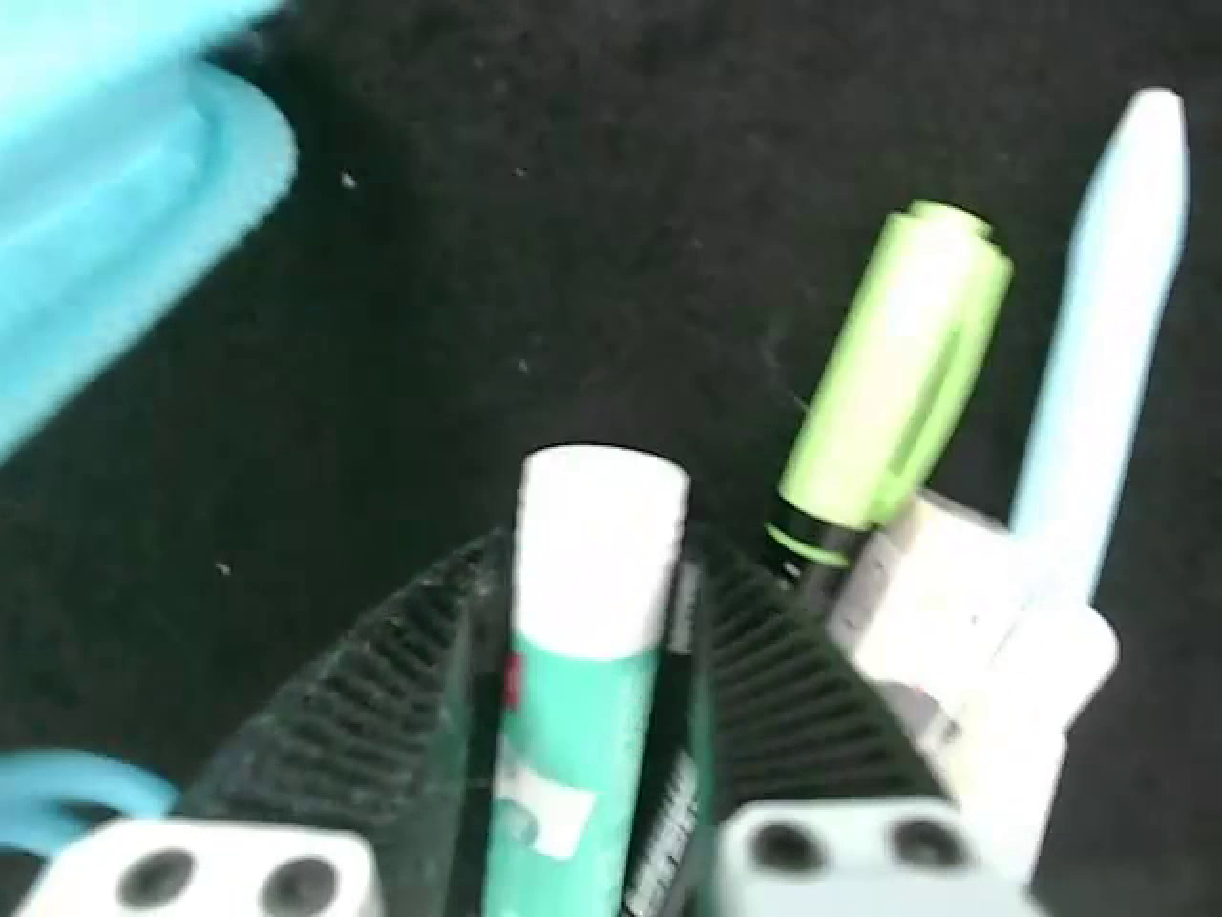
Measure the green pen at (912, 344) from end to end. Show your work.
Actual size ≈ 5.0 cm
Opposite edges: (820, 571), (967, 212)
Size in the image = √((967 − 820)² + (571 − 212)²) = 388 px
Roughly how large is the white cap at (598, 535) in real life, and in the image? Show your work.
Actual size ≈ 2.9 cm
Opposite edges: (584, 658), (609, 447)
Size in the image = √((609 − 584)² + (658 − 447)²) = 212 px
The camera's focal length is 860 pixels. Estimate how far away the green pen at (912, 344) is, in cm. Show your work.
Distance from the camera = focal length × actual size ÷ size in the image = 860 × 5.0 ÷ 388 = 11.1 cm
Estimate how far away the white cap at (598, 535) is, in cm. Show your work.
Distance from the camera = focal length × actual size ÷ size in the image = 860 × 2.9 ÷ 212 = 11.8 cm
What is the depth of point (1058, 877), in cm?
14.3
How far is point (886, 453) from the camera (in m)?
0.115
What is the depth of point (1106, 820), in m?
0.140
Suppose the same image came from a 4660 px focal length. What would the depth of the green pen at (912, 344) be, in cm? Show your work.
Distance from the camera = focal length × actual size ÷ size in the image = 4660 × 5.0 ÷ 388 = 60.1 cm
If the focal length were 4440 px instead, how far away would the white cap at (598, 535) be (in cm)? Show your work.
Distance from the camera = focal length × actual size ÷ size in the image = 4440 × 2.9 ÷ 212 = 60.7 cm
